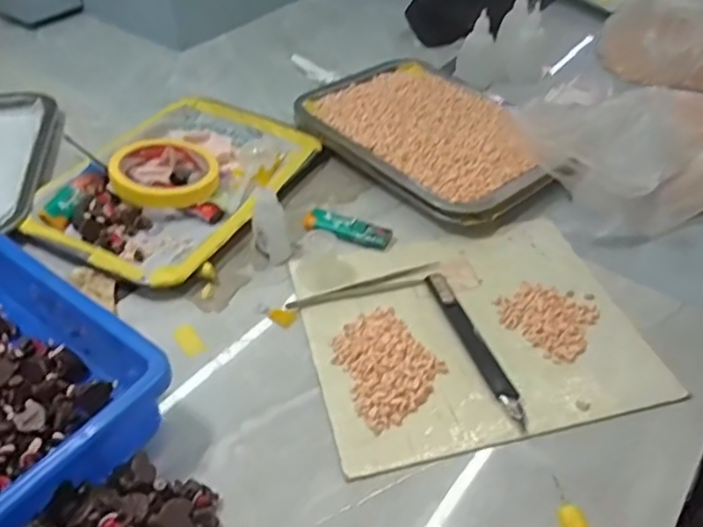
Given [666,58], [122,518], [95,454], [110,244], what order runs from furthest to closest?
[666,58]
[110,244]
[95,454]
[122,518]

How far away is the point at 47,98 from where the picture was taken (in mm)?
663

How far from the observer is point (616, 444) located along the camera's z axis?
386 millimetres

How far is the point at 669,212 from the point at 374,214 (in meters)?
0.266

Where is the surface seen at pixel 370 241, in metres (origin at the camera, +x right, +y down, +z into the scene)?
(0.016, -0.019, 0.516)

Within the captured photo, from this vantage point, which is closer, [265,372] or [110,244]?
[265,372]

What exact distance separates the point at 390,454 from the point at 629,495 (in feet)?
0.481

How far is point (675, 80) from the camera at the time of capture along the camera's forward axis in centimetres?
71.6

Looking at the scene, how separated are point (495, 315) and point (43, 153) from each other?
44.9 centimetres

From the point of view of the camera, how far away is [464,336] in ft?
1.451

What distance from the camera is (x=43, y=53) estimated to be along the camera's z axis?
2.485ft

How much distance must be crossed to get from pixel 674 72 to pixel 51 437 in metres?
0.739

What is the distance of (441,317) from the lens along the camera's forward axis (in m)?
0.455

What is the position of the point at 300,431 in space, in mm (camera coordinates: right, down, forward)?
(-34, 110, 393)

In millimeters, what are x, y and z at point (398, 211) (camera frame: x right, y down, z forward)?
(43, -48, 548)

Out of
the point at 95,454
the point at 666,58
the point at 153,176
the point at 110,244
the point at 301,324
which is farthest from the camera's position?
the point at 666,58

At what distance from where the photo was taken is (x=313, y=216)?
538 mm

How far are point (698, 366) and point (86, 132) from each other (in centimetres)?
62.3

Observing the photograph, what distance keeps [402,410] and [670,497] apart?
171mm

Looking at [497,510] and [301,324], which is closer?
[497,510]

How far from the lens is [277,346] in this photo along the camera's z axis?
0.443m

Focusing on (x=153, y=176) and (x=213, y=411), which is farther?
(x=153, y=176)

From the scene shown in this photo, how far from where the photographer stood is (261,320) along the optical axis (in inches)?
18.01
